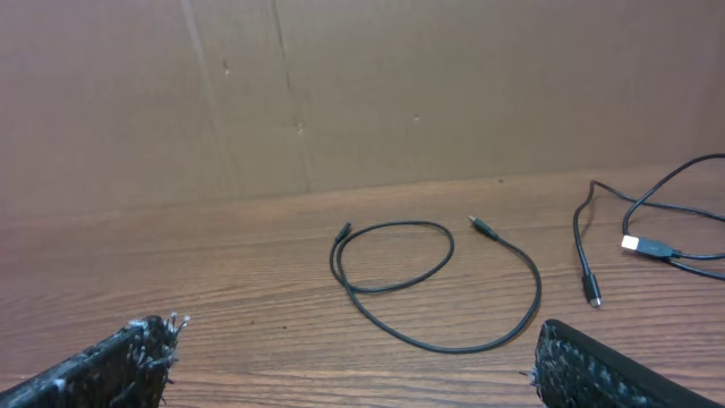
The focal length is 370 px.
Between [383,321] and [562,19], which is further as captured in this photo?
[562,19]

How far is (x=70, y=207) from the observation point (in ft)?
2.382

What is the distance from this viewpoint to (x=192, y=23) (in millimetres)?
558

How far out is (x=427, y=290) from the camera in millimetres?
379

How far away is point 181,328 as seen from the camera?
0.380 meters

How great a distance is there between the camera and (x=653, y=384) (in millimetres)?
62

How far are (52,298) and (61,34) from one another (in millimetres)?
419

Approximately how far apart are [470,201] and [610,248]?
188 mm

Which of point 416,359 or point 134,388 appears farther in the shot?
point 416,359

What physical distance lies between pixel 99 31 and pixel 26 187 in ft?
1.215

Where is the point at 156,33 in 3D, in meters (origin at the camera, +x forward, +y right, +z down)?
(0.569, -0.316, -0.263)

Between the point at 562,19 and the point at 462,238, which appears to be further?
the point at 562,19

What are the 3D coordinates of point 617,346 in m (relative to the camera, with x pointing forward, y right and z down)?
(0.288, 0.205, 0.114)

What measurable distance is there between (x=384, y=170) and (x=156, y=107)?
1.318 ft

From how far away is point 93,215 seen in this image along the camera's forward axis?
2.319ft

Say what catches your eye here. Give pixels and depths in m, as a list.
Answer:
- brown cardboard wall (363, 91): 0.575 m

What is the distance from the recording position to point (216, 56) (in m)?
0.575

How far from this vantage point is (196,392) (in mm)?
305
